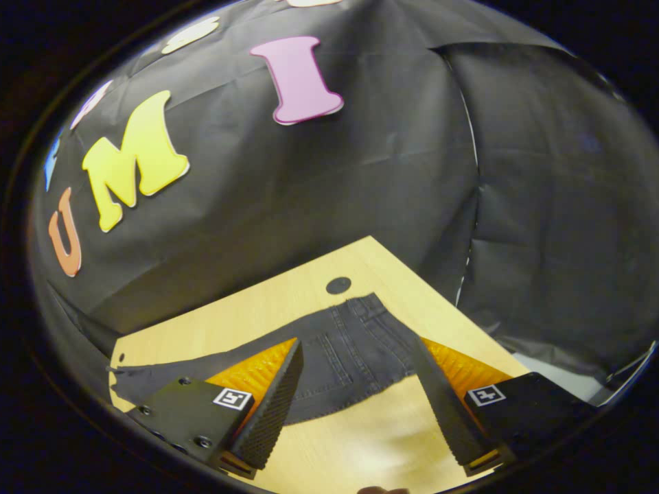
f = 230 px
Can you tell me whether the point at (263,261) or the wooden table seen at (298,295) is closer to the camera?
The wooden table seen at (298,295).

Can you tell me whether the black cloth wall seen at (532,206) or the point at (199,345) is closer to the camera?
The point at (199,345).

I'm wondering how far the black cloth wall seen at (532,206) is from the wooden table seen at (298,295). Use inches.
roughly 27.0 inches

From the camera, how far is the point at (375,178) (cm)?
I'd say 49.9 centimetres.

